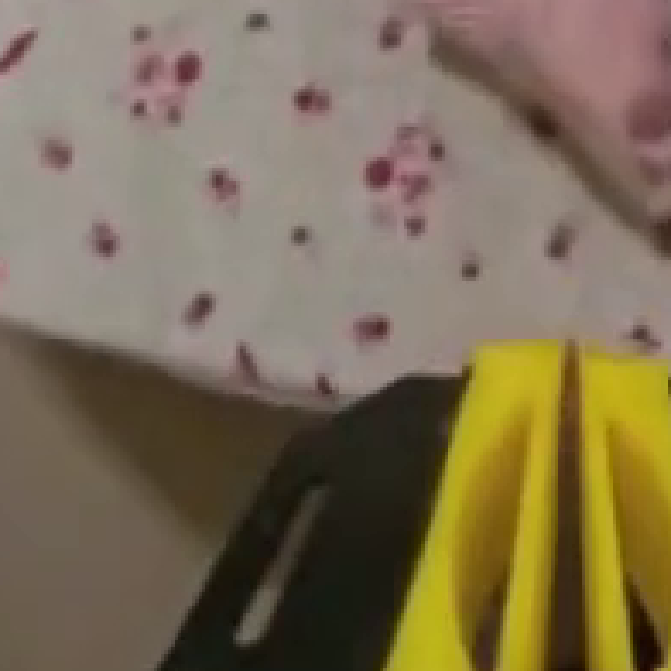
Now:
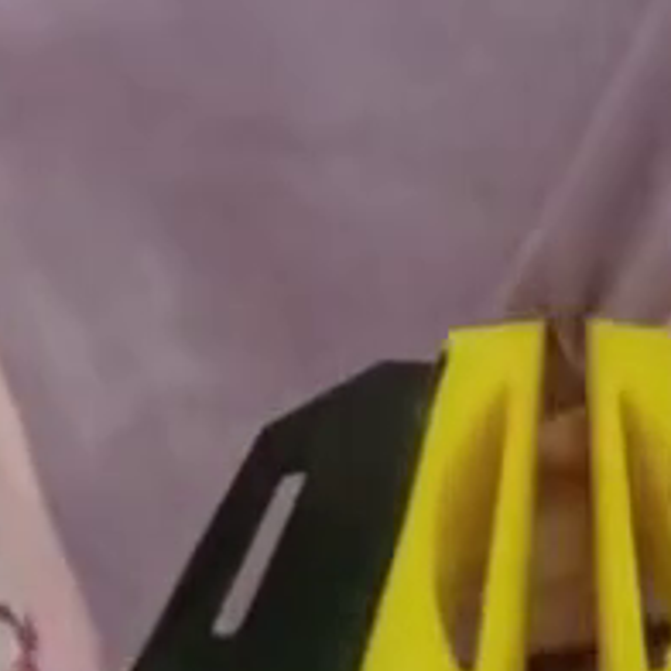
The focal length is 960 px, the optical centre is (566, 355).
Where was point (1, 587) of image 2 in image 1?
out of view
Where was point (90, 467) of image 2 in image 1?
out of view
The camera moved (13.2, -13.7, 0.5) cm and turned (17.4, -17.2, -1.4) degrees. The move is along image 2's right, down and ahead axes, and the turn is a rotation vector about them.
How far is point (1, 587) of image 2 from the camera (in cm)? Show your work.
Match in image 1: out of view, so can't triangulate
Estimated depth ≈ 19.7 cm
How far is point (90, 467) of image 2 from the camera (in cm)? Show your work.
Match in image 1: out of view, so can't triangulate
Estimated depth ≈ 19.3 cm
